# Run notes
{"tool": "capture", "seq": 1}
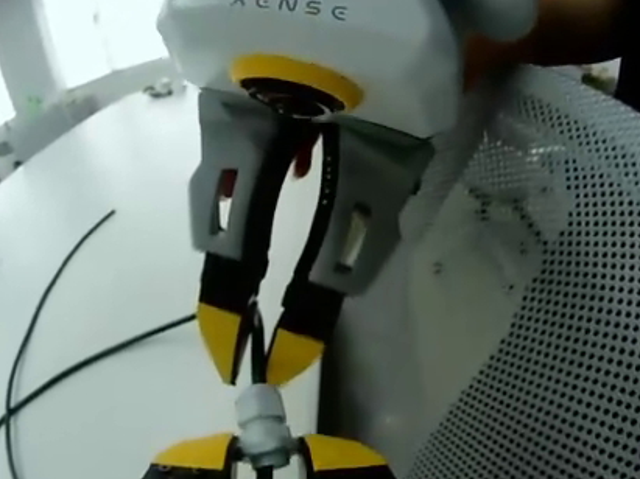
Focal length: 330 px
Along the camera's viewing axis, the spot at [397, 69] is 1.9 inches out.
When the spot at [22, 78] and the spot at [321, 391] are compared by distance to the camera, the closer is the spot at [321, 391].
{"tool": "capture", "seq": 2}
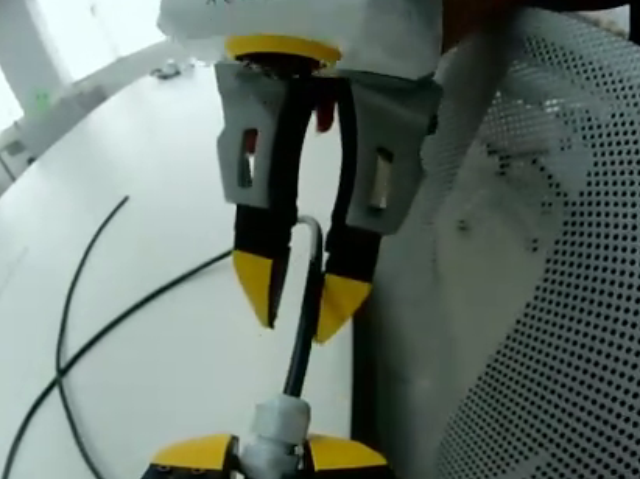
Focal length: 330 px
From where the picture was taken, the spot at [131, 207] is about 17.3 inches away.
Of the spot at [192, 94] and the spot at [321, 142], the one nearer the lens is the spot at [321, 142].
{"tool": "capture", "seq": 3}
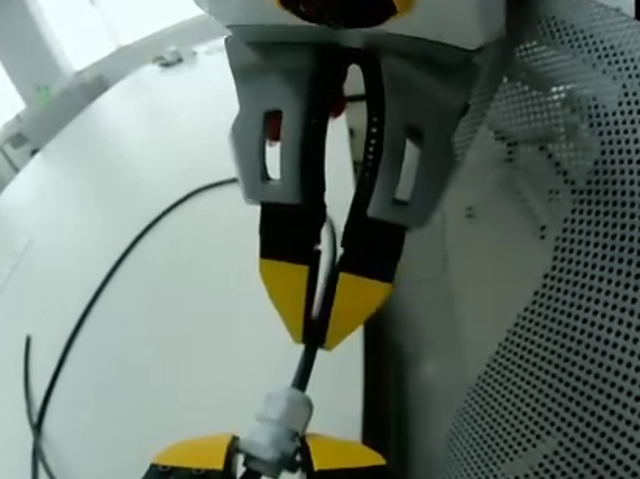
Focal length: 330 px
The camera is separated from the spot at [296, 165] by 4.5 inches.
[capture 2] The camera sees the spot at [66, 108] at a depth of 48.1 inches.
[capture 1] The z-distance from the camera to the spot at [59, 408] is 7.6 inches.
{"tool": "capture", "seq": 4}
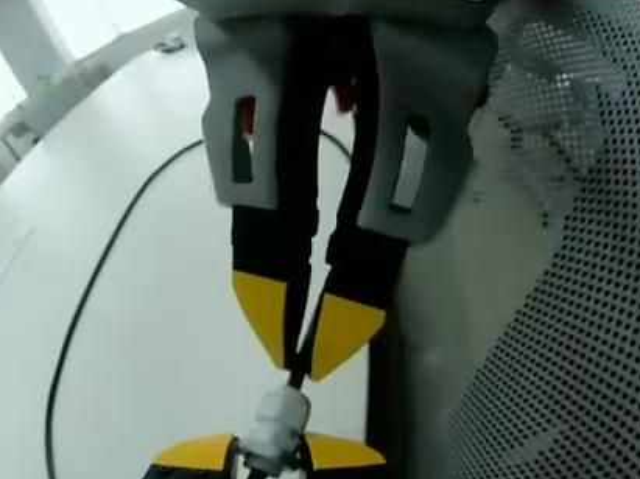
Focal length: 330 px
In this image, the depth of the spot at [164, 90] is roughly 29.3 inches.
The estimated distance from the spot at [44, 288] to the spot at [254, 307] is 15.3 inches.
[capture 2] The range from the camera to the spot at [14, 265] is 15.8 inches.
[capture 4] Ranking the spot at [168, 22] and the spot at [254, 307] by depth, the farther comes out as the spot at [168, 22].
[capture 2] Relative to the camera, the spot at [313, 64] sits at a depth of 2.8 inches.
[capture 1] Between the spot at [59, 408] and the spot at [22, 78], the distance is 119.6 inches.
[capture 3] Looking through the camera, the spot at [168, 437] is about 7.3 inches away.
